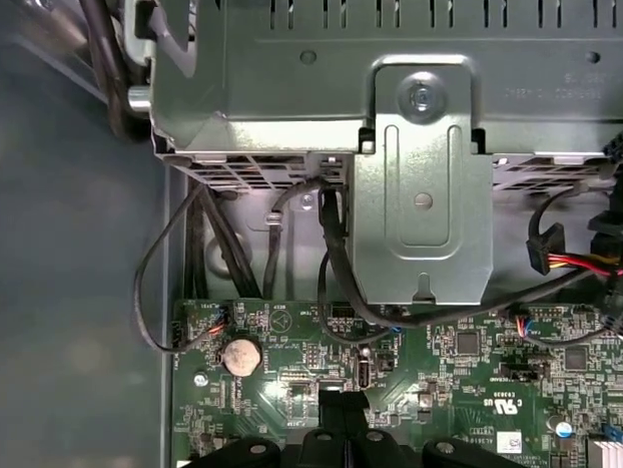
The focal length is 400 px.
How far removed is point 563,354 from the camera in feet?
0.70

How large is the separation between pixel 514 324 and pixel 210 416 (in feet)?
0.56

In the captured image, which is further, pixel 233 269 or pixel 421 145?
pixel 233 269

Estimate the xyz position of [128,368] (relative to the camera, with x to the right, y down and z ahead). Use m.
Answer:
(-0.082, 0.061, 0.177)

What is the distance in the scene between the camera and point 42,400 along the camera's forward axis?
0.399ft

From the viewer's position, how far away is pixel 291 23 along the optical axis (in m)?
0.14

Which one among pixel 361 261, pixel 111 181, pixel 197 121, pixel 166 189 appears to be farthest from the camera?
pixel 166 189

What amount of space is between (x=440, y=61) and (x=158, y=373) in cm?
19.8

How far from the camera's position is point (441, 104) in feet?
0.45

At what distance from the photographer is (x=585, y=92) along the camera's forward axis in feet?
0.45

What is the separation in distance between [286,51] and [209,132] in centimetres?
4.0

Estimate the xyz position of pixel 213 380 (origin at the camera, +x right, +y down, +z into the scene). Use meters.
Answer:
(-0.054, 0.081, 0.219)

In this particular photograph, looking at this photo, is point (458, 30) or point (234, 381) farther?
point (234, 381)

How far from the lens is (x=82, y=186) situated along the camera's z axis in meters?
0.14

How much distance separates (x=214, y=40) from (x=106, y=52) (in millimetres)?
33

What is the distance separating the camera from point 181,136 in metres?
0.10

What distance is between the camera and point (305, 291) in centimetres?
23.3

